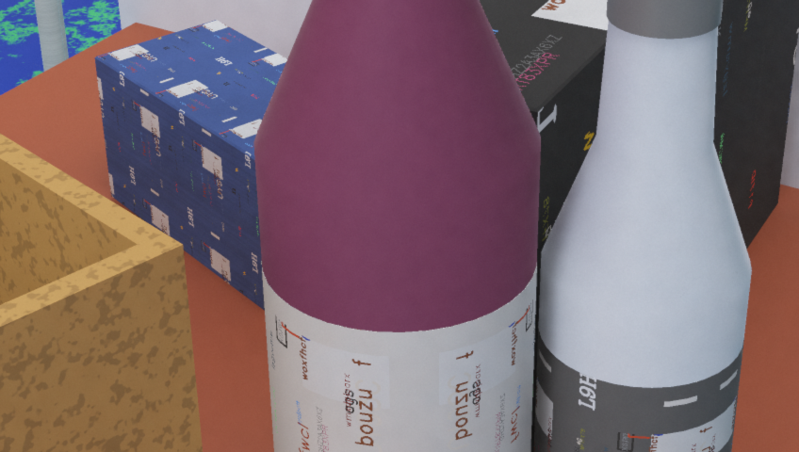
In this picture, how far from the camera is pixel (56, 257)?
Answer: Approximately 453 millimeters.
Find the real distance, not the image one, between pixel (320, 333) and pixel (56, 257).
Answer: Approximately 84 millimeters.
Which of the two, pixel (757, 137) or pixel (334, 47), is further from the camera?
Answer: Pixel (757, 137).
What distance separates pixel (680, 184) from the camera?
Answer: Approximately 433 millimeters.
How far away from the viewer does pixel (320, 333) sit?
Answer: Approximately 421 millimeters.
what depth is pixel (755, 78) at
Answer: Approximately 674 millimeters.
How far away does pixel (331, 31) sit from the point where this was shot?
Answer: Approximately 397 millimeters.
